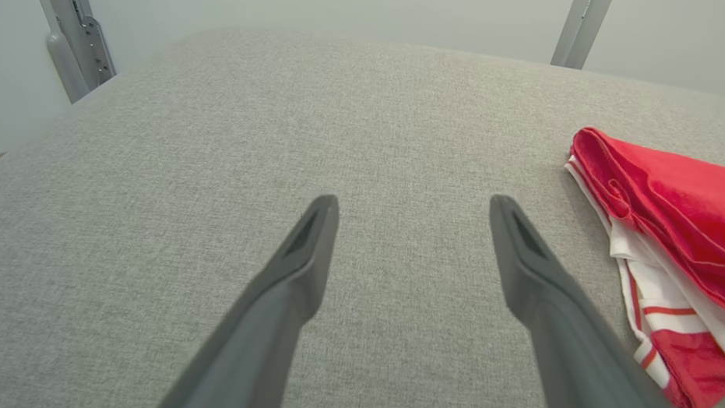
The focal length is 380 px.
Who is nearer to the camera, the spot at pixel <163, 375> or the spot at pixel <436, 270>?
A) the spot at pixel <436, 270> B) the spot at pixel <163, 375>
-> B
Identify whichever of the spot at pixel <89, 96> and the spot at pixel <22, 247> lies farther from the camera.
A) the spot at pixel <89, 96> B) the spot at pixel <22, 247>
-> A
Checking: how far is the spot at pixel <578, 379> from my camera right now?
A) 3 centimetres B) 6 centimetres C) 12 centimetres
-> B
At what distance from the camera does the spot at pixel <219, 224> appear?
A) 14 centimetres B) 9 centimetres C) 23 centimetres
-> C
I need to know if the jersey seen at <698, 230> is closer than 42 centimetres to the camera.
A) Yes B) No
-> A
